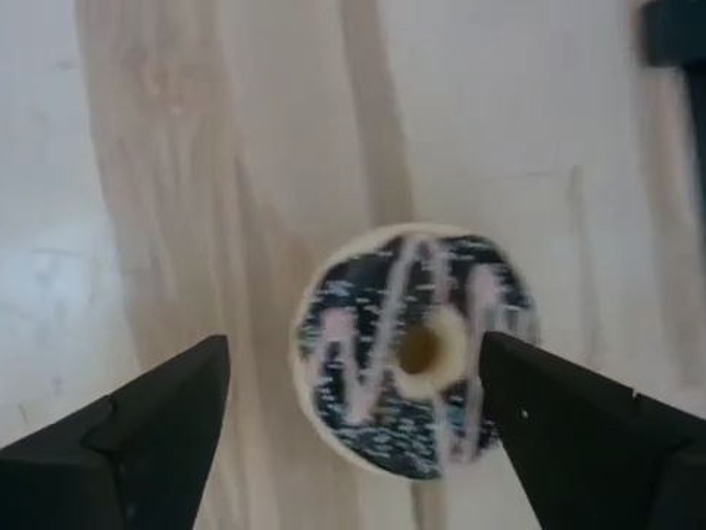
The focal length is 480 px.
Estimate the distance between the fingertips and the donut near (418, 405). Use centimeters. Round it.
5

